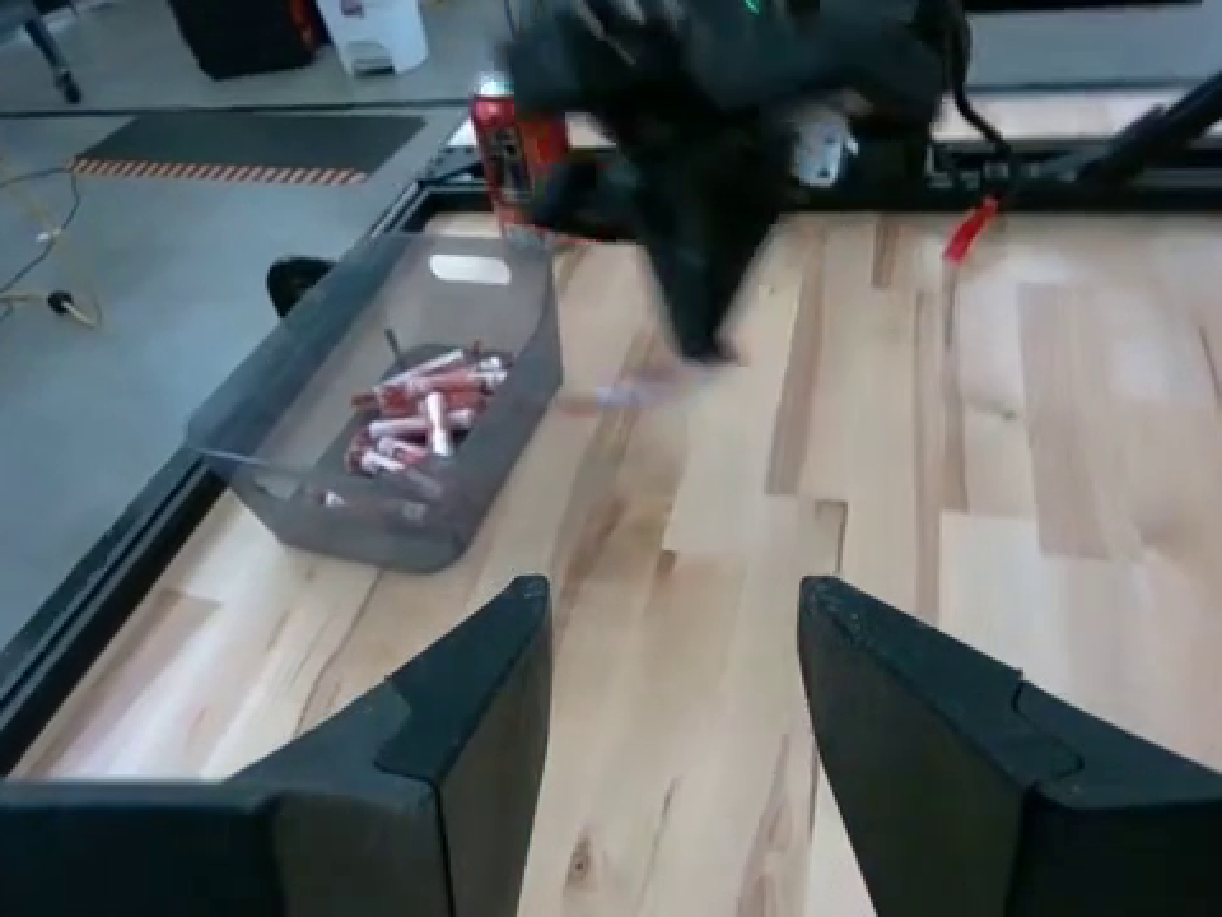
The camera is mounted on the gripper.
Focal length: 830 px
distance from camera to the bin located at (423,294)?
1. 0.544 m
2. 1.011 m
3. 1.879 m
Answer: 1.
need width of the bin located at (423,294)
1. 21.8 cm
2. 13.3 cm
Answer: 1.
